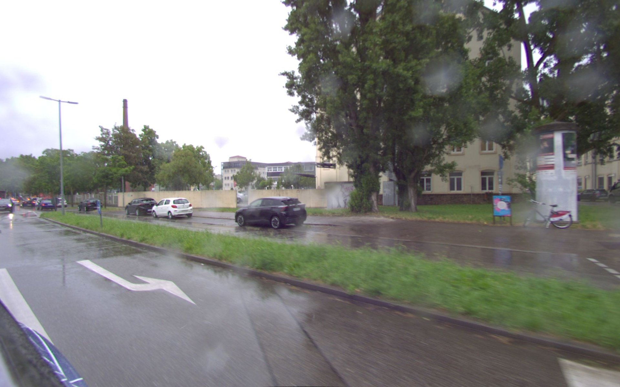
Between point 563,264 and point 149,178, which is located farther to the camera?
point 149,178

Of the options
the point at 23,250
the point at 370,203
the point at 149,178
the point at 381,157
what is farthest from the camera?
the point at 149,178

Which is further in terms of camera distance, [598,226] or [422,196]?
[422,196]

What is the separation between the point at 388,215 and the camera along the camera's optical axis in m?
17.4

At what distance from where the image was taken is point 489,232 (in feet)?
39.4

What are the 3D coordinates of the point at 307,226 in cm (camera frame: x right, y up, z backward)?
(10, -168, -1637)

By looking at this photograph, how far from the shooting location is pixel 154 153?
187 ft

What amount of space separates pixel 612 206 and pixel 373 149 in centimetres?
1742

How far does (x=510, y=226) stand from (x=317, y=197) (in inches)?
773

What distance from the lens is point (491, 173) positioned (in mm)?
31411

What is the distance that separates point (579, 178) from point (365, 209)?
376 inches

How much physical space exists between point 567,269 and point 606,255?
18.0 feet

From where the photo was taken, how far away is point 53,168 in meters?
52.8

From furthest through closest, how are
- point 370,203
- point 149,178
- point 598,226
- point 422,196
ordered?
point 149,178
point 422,196
point 370,203
point 598,226

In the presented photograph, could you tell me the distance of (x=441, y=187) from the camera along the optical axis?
1266 inches

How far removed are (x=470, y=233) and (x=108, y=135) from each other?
5337 centimetres

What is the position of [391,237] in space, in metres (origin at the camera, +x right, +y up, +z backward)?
(3.20, -1.63, -11.95)

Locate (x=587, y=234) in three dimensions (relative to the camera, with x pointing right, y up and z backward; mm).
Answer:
(9505, -1379, -10831)

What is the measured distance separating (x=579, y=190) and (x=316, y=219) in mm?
11983

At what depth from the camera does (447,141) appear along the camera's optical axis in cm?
1759

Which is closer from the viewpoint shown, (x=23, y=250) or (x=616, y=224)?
(x=23, y=250)

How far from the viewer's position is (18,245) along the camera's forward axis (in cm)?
1069

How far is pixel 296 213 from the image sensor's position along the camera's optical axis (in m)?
15.5
